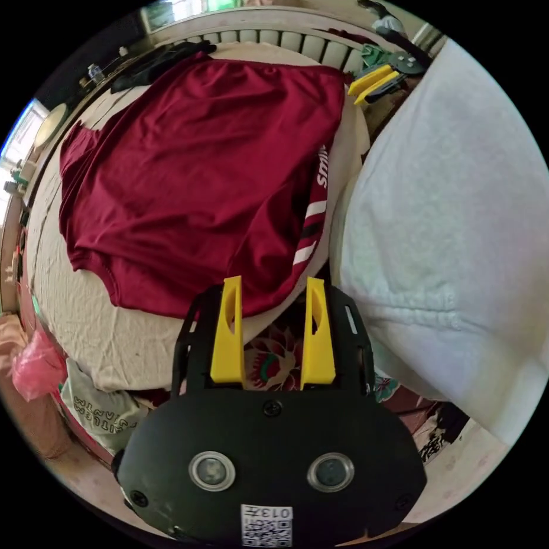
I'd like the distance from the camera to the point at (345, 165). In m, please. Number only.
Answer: 0.22
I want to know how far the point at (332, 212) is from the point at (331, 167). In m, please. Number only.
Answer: 0.08
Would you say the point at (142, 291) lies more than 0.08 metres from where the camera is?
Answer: yes
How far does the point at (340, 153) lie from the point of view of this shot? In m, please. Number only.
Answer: 0.22
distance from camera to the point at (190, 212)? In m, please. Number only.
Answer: 0.20
